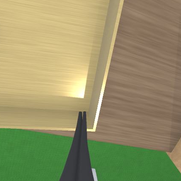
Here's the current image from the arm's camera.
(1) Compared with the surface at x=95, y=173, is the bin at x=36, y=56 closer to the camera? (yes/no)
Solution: Yes
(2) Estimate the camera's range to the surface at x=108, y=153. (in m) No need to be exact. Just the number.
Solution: 1.60
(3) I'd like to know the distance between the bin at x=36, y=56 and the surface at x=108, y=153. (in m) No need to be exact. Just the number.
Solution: 1.50
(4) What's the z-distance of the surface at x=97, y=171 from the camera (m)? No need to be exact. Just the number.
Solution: 1.67
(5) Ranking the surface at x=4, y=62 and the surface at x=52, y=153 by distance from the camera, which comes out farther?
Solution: surface at x=52, y=153
